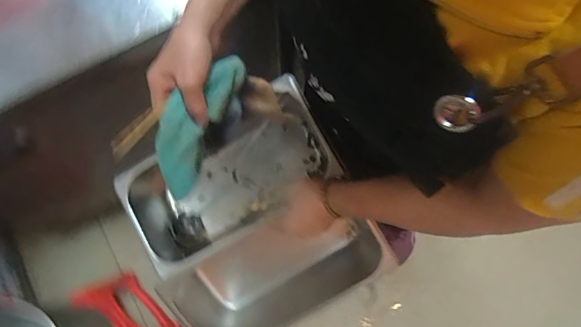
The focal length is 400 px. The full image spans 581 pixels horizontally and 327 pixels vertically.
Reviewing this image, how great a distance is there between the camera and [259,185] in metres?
0.674

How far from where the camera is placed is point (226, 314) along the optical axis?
66.9 centimetres

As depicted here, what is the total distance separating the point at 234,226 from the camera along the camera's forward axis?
0.656m

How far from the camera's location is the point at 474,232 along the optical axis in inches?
15.06

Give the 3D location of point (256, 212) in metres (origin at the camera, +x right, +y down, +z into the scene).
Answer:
(-0.056, 0.081, 0.665)

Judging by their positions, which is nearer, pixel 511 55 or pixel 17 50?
pixel 511 55

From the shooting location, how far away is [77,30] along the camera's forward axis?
0.571 metres

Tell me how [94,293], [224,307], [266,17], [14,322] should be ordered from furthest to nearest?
[94,293] → [14,322] → [224,307] → [266,17]

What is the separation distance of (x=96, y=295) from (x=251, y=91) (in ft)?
2.957

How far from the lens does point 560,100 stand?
19.7cm

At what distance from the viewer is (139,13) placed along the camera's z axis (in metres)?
0.580

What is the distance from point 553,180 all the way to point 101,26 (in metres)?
0.566

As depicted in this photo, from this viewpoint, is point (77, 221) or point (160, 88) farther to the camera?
point (77, 221)

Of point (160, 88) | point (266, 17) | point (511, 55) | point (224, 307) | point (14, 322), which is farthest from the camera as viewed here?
point (14, 322)

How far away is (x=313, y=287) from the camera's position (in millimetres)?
655

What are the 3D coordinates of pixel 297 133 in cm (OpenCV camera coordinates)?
(1.2, -5.0, 67.5)

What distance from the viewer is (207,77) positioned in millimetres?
437

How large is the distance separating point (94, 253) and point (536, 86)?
1.253m

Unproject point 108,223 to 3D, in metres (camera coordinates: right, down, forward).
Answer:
(-0.566, 0.186, 1.247)

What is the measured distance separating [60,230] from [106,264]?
0.529ft

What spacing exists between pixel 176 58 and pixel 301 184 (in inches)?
8.77

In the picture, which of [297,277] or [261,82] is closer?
[261,82]

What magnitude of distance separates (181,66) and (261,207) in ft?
1.024
